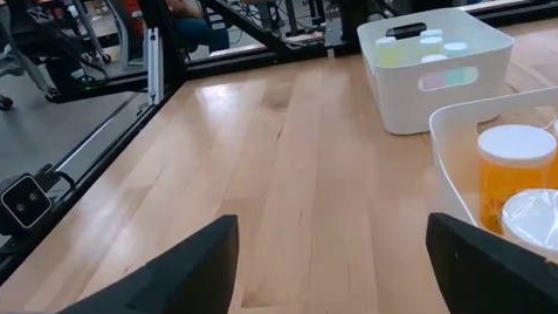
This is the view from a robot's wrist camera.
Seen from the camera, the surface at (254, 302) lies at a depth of 27 cm.
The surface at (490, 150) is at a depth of 23 cm.
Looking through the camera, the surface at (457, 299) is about 9 cm away.
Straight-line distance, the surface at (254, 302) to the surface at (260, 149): 22 cm.
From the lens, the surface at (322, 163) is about 40 cm away.
